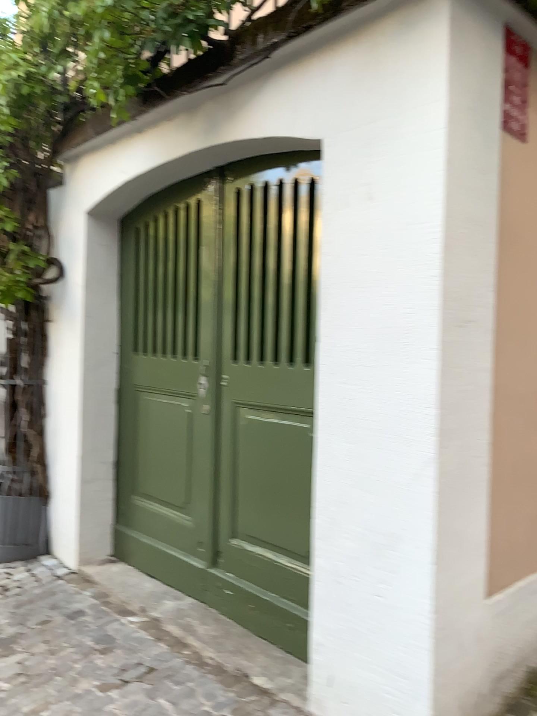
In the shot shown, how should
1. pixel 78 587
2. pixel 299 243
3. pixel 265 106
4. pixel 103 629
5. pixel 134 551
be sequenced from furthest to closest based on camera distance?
pixel 134 551 > pixel 78 587 > pixel 103 629 > pixel 299 243 > pixel 265 106

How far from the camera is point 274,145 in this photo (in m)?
2.11

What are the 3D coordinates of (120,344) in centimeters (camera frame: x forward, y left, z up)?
(324, 80, 3)

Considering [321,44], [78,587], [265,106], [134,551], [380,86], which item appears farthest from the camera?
[134,551]

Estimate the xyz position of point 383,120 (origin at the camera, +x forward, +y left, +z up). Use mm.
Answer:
(1712, -332, 658)

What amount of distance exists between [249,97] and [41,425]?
2.21 metres

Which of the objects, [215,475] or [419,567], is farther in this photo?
[215,475]

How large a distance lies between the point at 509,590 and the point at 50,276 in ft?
9.11

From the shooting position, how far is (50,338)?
11.2ft

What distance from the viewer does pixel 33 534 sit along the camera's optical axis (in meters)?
3.32

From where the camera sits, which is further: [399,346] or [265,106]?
[265,106]

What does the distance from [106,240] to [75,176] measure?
441 millimetres

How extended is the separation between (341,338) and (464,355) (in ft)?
1.28

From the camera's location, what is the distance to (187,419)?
2811mm

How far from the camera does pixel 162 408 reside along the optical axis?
2.98 meters

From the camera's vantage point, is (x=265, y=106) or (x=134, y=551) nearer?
(x=265, y=106)

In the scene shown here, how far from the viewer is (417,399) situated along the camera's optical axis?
1611 millimetres

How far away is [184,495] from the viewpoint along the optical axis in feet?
9.26

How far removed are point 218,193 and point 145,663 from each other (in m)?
1.91

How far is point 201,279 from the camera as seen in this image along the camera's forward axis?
2.72 m

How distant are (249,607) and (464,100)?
2.00 metres

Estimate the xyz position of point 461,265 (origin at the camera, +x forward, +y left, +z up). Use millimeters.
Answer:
(1560, -507, 220)

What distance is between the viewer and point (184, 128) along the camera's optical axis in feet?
8.22
